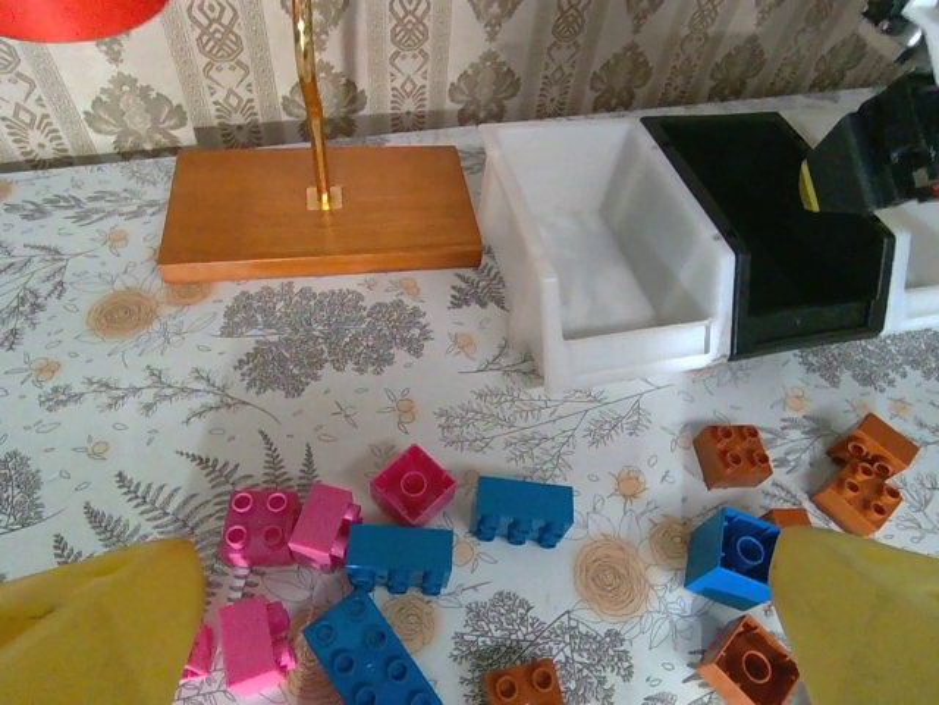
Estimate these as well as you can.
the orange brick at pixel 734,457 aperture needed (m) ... 0.038
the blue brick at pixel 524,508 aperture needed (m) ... 0.033
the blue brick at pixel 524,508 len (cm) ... 4.9
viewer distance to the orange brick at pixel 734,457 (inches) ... 12.6
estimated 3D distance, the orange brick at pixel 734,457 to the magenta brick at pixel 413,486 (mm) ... 180
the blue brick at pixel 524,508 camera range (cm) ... 27.7
